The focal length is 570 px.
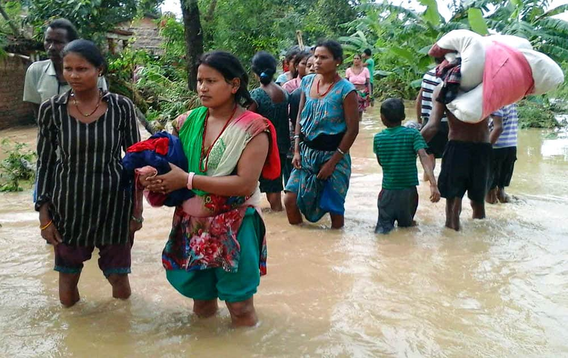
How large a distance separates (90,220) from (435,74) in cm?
309

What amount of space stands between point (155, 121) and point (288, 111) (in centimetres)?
664

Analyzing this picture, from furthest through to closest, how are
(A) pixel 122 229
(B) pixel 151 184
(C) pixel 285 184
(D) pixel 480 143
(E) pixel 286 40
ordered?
(E) pixel 286 40
(C) pixel 285 184
(D) pixel 480 143
(A) pixel 122 229
(B) pixel 151 184

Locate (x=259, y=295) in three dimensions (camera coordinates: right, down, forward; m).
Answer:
(-0.15, 0.73, 3.61)

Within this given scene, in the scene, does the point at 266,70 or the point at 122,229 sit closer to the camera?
the point at 122,229

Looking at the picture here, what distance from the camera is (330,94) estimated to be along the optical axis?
15.8 ft

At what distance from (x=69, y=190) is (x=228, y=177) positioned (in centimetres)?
95

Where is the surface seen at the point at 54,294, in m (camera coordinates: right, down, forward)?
(-1.45, 0.73, 3.64)

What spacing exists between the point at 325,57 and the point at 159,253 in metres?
2.07

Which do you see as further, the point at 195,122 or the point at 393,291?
the point at 393,291

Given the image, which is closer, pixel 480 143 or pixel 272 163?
pixel 272 163

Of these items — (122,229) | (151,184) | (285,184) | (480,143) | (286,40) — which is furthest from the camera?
(286,40)

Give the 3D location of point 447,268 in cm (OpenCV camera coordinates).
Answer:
(116, 64, 409)

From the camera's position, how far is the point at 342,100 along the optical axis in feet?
15.6

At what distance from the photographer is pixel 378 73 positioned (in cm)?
1742

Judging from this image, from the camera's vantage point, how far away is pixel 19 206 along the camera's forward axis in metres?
5.92

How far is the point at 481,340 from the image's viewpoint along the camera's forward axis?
2957 mm

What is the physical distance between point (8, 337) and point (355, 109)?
119 inches

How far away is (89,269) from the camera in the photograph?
4.07 m

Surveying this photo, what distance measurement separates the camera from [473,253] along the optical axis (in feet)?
14.5

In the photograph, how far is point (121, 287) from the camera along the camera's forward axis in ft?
11.3

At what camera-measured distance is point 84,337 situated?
3.02m

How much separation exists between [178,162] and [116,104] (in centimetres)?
62
